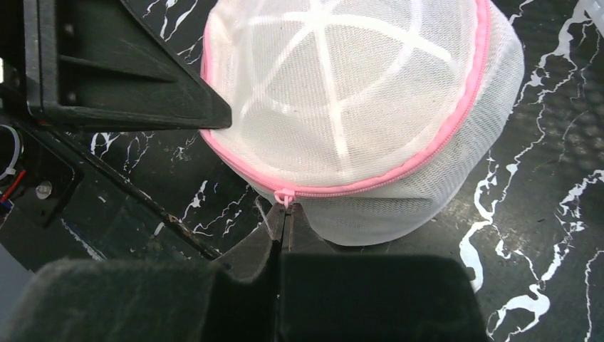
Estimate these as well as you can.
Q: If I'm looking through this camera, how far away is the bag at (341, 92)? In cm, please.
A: 12.0 centimeters.
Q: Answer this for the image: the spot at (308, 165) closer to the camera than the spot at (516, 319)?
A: Yes.
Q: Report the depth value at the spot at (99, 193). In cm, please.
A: 31.1 centimeters.
